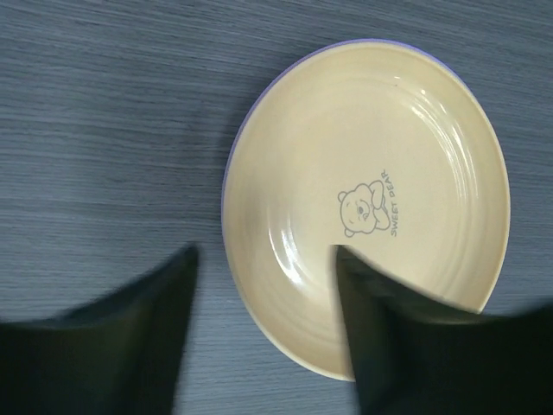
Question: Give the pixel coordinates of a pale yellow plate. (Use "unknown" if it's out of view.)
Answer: (371, 199)

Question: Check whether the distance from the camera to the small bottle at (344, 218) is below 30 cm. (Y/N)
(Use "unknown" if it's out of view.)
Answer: unknown

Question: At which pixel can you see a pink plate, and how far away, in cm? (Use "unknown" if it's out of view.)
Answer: unknown

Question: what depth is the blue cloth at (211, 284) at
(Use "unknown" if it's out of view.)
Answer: unknown

